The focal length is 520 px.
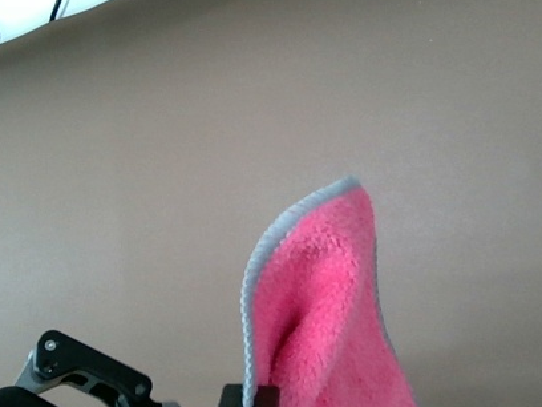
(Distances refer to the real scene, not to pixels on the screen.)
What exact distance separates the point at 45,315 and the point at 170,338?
0.195 meters

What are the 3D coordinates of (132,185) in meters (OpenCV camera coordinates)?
(-0.167, -0.021, 0.626)

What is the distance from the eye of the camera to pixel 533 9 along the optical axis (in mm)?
460

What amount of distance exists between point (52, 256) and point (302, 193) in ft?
1.152

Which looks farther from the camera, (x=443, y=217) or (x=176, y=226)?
(x=176, y=226)

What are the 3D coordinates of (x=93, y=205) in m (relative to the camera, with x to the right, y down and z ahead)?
(-0.221, 0.003, 0.648)

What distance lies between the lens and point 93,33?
680 millimetres

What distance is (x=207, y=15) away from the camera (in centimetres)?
60.7

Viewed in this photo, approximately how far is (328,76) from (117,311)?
365 mm

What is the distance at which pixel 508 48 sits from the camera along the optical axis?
18.32 inches

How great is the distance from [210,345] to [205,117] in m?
0.254

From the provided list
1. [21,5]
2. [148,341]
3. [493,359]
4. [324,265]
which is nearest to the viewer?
[324,265]

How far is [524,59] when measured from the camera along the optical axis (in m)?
0.458

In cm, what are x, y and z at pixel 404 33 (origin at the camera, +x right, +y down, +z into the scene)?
(13.1, -16.6, 50.7)

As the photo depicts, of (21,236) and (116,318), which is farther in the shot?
(21,236)

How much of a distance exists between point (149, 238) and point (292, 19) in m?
0.294

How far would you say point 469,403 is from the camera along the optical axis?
0.441 metres

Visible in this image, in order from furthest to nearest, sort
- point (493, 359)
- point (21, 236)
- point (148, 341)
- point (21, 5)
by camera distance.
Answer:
1. point (21, 5)
2. point (21, 236)
3. point (148, 341)
4. point (493, 359)

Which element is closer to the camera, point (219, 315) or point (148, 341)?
point (219, 315)

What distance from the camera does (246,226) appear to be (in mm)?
555

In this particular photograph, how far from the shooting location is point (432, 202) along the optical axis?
47.7 cm

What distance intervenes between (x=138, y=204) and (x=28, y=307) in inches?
8.57

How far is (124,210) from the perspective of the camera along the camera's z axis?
62.7 cm
